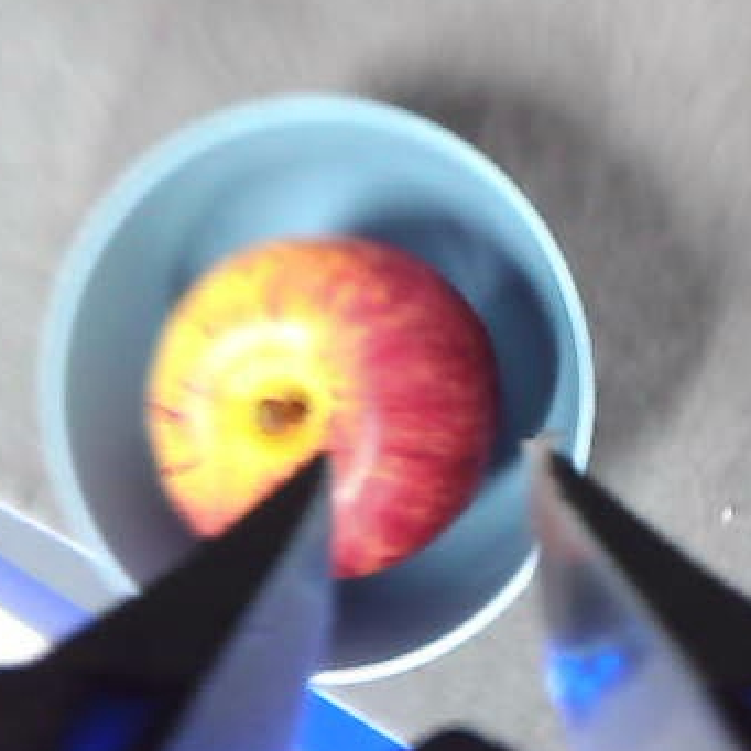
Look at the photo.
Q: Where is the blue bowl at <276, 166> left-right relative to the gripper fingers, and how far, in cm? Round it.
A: 4 cm left.
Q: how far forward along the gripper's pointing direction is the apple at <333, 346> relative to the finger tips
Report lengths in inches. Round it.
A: ~2 in.
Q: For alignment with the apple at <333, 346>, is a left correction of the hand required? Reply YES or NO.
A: YES.
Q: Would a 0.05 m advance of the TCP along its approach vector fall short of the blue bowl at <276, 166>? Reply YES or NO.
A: YES.
